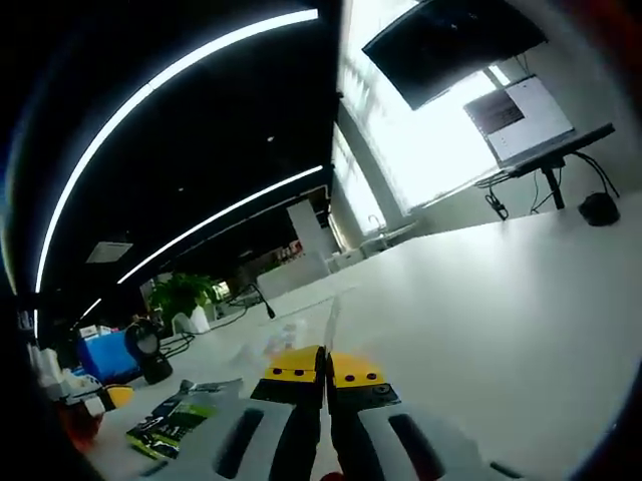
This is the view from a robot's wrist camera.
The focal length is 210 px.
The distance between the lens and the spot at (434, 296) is 25.4 centimetres.
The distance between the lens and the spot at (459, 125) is 91.2 centimetres.
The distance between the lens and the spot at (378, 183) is 241.0 centimetres.
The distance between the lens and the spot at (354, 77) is 163.8 centimetres.
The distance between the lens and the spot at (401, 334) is 20.3 centimetres.
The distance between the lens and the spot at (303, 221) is 504.0 centimetres.
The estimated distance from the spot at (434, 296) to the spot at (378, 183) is 233.9 centimetres.
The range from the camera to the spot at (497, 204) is 48.0 centimetres.
